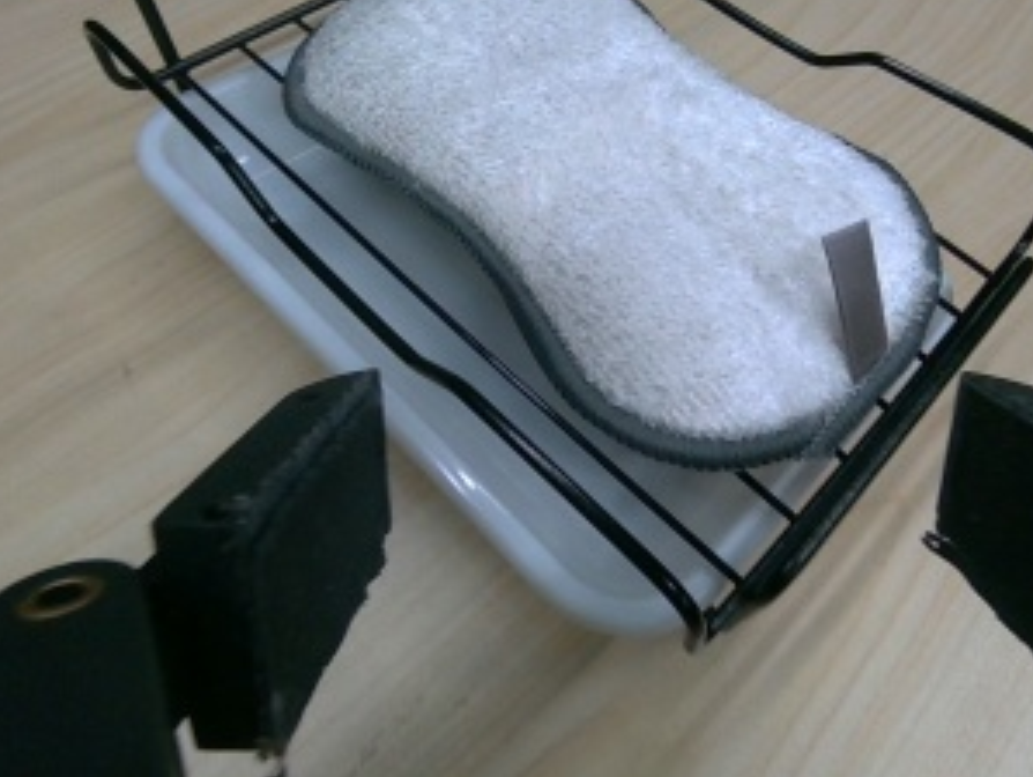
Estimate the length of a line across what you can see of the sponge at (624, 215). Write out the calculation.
Real span ≈ 16.2 cm
Opposite edges: (330, 15), (881, 390)
Span in pixels = √((881 − 330)² + (390 − 15)²) = 667 px
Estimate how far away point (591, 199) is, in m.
0.165
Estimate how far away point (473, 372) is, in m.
0.190
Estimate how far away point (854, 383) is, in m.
0.153
